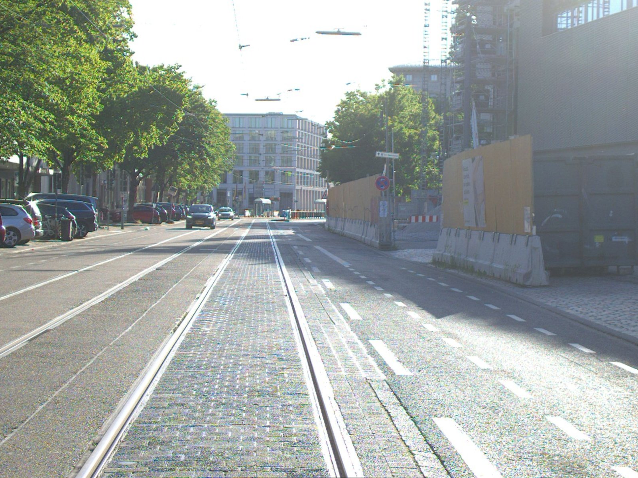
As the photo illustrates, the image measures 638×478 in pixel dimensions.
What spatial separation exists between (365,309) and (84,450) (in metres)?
11.9

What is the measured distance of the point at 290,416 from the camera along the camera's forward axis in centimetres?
980

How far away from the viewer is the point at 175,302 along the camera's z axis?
20452mm

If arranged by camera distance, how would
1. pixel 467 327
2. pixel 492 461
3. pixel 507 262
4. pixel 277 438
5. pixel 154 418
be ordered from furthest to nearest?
1. pixel 507 262
2. pixel 467 327
3. pixel 154 418
4. pixel 277 438
5. pixel 492 461

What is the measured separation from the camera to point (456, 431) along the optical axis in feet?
30.0

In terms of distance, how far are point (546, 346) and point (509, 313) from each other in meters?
4.39

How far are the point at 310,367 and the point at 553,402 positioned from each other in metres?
2.53

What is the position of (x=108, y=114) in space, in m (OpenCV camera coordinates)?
(-10.13, -5.92, 65.52)

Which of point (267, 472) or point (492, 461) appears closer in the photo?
point (267, 472)

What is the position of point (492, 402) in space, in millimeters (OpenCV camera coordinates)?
(1373, 1286, 10846)

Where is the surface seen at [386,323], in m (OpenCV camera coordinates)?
(0.88, 1.10, 17.97)

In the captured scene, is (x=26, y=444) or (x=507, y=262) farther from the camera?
(x=507, y=262)

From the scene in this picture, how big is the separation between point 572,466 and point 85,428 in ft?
10.6

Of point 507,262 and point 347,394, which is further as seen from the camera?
point 507,262

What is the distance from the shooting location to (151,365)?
12680 millimetres

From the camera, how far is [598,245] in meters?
30.2

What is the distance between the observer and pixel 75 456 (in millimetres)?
8183

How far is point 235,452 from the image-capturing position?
8.35 metres

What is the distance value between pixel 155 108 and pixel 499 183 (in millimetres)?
36881

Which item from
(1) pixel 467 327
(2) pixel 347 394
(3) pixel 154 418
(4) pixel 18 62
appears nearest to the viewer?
(3) pixel 154 418

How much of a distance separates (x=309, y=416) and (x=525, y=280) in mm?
18743

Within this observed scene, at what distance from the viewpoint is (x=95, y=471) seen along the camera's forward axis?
787cm

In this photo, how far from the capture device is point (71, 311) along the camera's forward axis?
60.8ft
